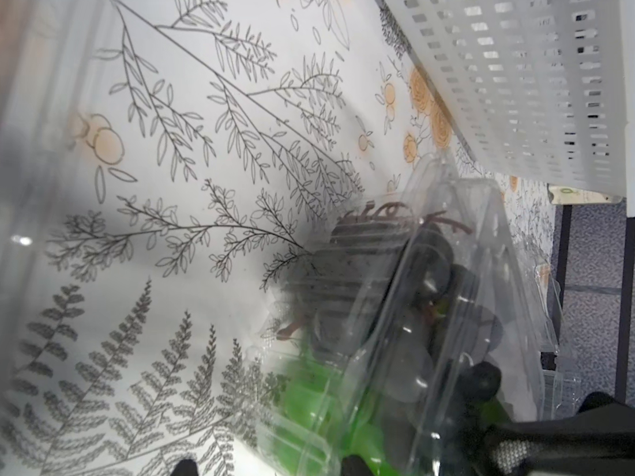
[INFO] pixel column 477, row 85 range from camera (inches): 10.0
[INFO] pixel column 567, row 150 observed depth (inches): 10.9
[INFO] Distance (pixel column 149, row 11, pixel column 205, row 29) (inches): 0.8
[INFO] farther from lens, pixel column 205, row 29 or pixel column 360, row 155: pixel column 360, row 155
